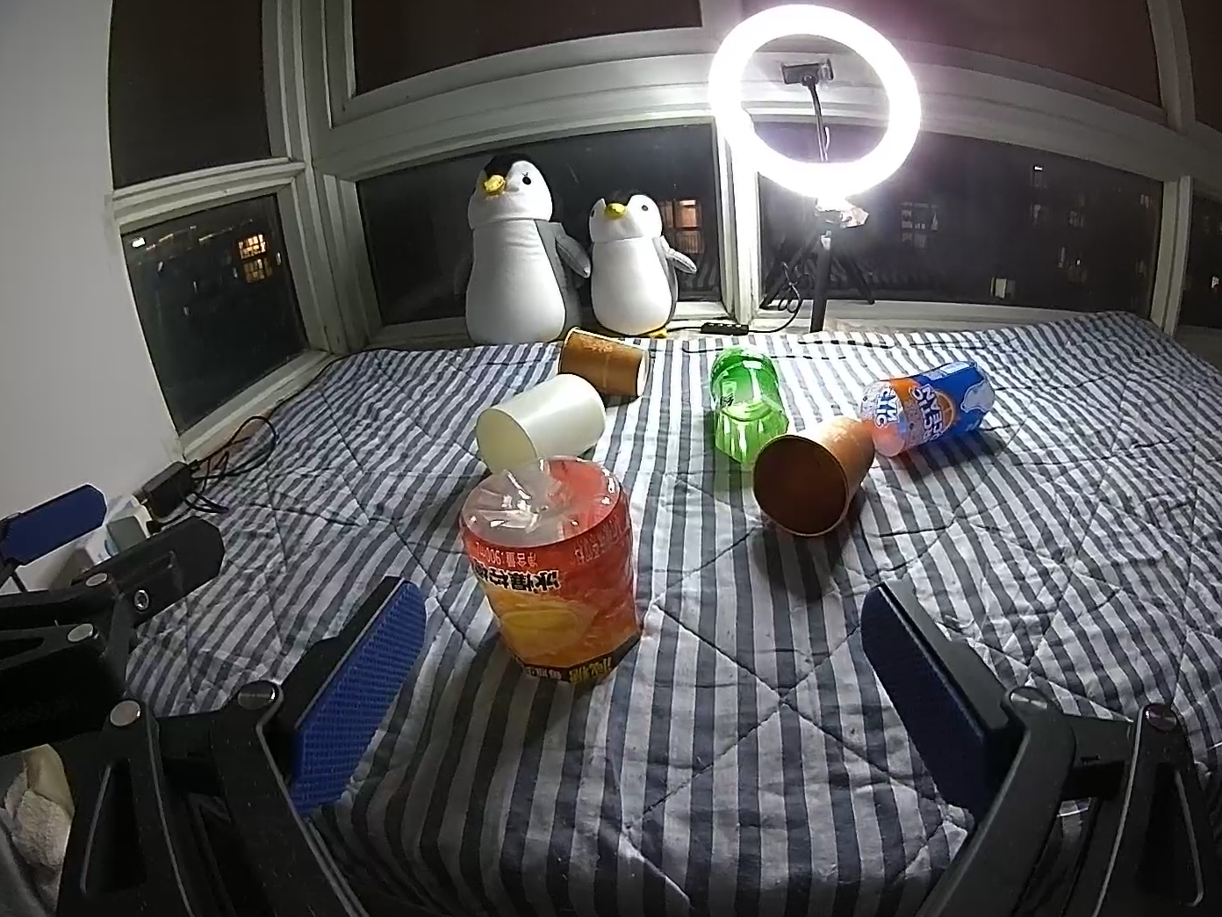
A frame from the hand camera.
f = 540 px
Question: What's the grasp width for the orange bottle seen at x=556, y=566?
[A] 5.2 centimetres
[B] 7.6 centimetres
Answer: B

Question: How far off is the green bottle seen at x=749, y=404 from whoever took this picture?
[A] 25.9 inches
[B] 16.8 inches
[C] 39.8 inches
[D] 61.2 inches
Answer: B

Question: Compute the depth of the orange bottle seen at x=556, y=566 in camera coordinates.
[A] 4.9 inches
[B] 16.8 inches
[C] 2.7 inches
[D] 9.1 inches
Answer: D

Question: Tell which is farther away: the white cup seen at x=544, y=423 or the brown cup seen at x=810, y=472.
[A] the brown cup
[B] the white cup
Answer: B

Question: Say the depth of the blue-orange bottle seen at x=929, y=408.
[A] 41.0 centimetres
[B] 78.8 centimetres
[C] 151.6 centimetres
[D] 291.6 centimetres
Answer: A

